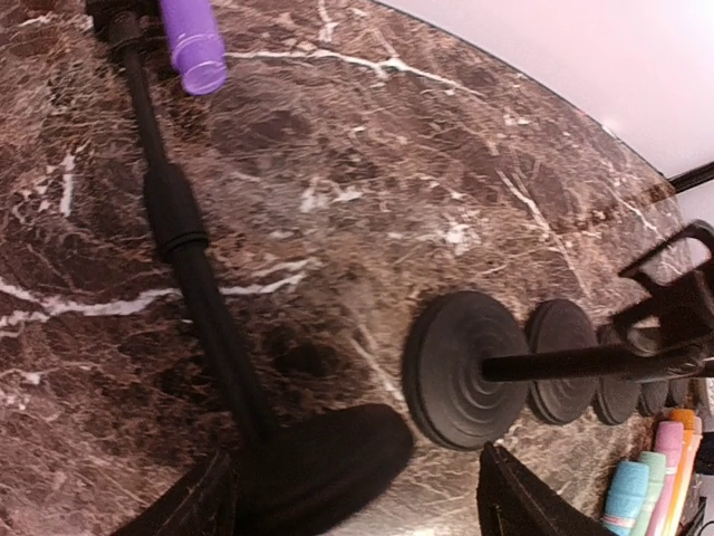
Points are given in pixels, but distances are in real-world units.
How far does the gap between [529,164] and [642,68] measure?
301mm

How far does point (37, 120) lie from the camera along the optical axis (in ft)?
0.56

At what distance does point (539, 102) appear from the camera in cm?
39.8

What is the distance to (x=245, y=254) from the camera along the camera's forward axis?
0.21 metres

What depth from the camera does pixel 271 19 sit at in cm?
26.0

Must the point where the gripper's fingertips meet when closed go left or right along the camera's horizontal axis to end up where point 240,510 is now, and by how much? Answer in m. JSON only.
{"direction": "left", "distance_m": 0.033}

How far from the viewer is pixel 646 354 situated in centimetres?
12.4

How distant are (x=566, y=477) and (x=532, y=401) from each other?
4.09 inches

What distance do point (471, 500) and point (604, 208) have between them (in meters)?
0.46

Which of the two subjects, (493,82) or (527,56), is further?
(527,56)

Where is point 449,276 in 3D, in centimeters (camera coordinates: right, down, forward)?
(7.2, 0.5, 26.8)

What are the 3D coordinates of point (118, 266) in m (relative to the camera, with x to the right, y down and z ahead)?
(-0.122, -0.002, 0.179)

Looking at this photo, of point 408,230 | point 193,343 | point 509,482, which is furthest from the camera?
point 408,230

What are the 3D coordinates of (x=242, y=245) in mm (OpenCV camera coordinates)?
(-60, -14, 212)

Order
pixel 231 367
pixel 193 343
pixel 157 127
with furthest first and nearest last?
pixel 193 343 > pixel 157 127 > pixel 231 367

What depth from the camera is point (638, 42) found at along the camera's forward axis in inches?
13.37

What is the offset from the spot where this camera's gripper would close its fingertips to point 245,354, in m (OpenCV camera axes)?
(-0.043, -0.020, 0.055)

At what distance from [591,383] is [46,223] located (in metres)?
0.43

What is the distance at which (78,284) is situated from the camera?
0.17 m

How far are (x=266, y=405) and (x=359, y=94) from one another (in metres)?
0.23

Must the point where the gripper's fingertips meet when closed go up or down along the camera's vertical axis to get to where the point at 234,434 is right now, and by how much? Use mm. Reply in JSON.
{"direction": "down", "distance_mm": 33}

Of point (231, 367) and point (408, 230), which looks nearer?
point (231, 367)

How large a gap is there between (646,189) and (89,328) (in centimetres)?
75.7

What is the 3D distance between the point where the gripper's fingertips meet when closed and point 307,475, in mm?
20

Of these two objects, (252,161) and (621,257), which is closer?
(252,161)

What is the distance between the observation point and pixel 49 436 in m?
0.14

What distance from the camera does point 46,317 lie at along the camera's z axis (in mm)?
156
